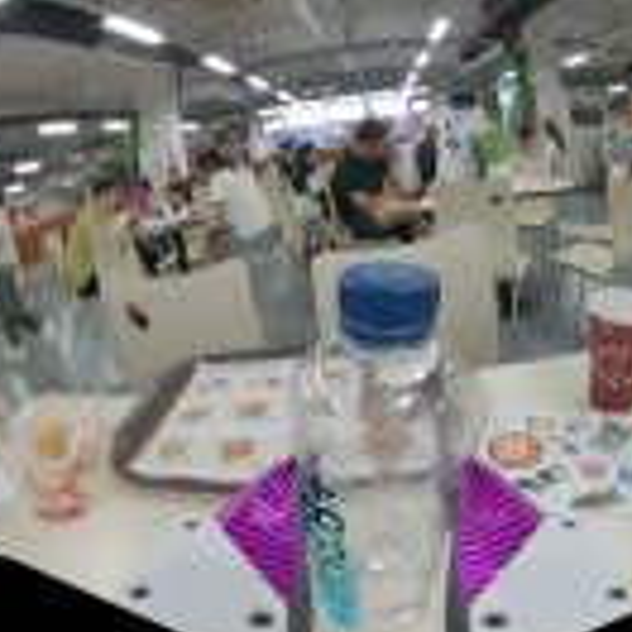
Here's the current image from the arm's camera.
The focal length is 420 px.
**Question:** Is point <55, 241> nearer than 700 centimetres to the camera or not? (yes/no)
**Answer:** Yes.

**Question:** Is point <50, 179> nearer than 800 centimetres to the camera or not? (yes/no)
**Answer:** Yes.

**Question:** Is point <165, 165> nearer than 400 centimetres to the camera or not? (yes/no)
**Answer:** No.

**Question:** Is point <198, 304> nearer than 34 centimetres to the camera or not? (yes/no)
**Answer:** No.

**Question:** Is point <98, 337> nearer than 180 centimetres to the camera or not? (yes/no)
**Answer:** No.

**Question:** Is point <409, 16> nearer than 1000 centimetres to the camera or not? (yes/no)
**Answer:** Yes.

